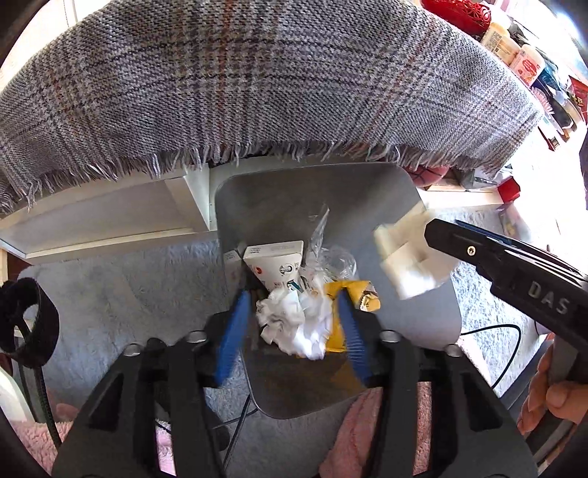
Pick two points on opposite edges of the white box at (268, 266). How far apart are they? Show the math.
Physical size ≈ 6.3 cm
Edge pixels: (249, 267), (300, 265)
Apparent size = √((300 − 249)² + (267 − 265)²) = 51 px
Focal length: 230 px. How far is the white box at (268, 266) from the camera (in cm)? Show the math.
Depth = focal length × physical size / apparent size = 230 × 6.3 / 51 = 28.4 cm
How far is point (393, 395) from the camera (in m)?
0.05
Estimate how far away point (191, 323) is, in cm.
33.8
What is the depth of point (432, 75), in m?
0.12
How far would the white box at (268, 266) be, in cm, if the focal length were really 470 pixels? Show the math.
Depth = focal length × physical size / apparent size = 470 × 6.3 / 51 = 58.1 cm
